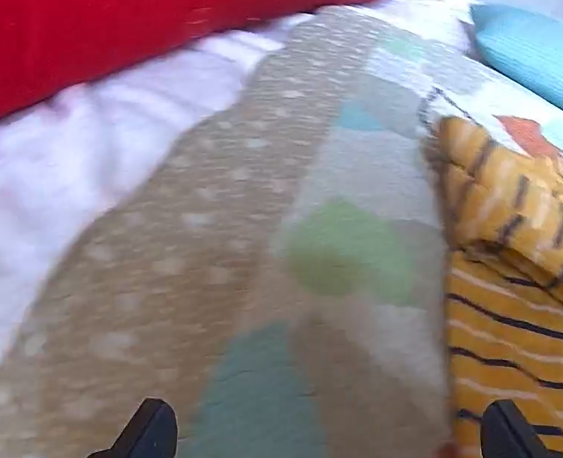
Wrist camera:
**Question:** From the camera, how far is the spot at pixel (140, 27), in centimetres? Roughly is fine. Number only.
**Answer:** 37

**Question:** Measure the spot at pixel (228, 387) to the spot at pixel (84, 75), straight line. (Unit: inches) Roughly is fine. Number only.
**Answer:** 12

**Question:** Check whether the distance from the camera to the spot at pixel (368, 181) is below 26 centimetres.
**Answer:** No

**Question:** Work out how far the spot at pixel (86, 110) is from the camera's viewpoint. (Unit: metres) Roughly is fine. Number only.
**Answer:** 0.33

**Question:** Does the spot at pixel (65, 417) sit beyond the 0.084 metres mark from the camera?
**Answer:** Yes

